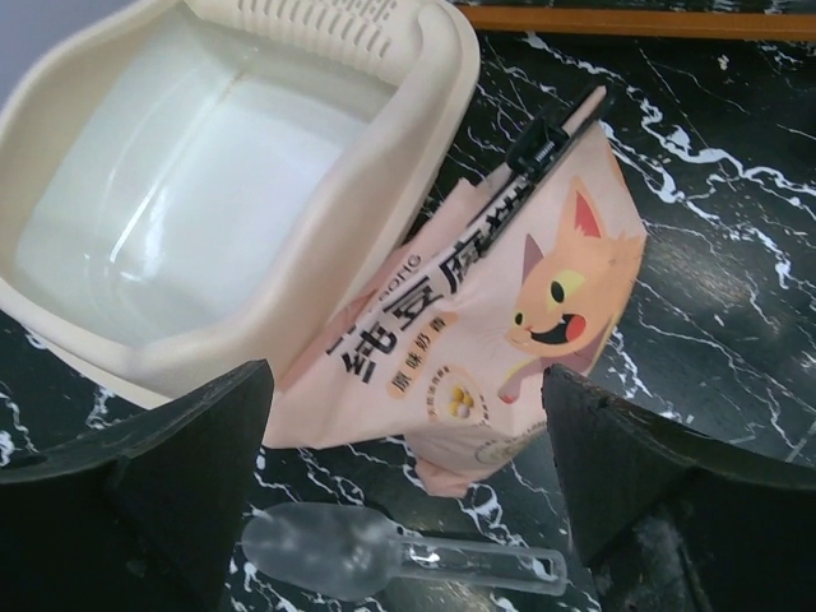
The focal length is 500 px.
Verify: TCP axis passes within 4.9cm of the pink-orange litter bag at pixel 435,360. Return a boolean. false
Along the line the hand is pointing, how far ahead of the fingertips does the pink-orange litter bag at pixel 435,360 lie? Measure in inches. 2.5in
